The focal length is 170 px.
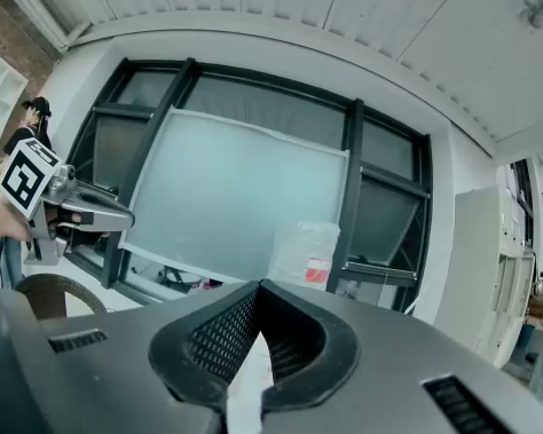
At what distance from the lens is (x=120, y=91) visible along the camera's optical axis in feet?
3.833

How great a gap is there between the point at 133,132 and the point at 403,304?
2909 millimetres

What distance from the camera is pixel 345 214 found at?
1.229 meters

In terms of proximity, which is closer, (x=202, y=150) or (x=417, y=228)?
(x=202, y=150)

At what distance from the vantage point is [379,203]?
1.411 m

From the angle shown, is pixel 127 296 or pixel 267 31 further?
pixel 127 296

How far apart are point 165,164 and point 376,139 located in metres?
1.928

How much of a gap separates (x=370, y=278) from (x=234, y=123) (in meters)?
1.639

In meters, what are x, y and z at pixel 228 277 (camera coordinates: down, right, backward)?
(0.444, -0.307, -1.223)

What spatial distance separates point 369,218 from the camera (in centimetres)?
143.4

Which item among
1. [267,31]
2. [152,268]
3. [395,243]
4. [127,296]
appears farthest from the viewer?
[395,243]

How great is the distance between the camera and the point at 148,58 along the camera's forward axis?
3.672 ft

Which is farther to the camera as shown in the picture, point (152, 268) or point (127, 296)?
point (152, 268)

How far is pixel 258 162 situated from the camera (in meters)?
1.249

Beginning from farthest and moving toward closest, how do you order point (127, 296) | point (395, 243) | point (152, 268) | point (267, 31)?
point (395, 243) > point (152, 268) > point (127, 296) > point (267, 31)

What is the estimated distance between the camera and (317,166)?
130.6cm

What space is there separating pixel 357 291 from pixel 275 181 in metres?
1.475

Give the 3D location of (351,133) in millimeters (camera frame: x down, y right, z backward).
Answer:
(-712, 702, -1322)

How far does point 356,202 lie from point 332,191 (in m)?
0.202

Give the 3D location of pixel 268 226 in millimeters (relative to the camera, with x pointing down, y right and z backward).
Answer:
(67, -21, -1257)

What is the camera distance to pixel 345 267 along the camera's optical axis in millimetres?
1226

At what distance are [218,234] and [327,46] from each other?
5.519 ft

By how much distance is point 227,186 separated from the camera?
1.222 metres
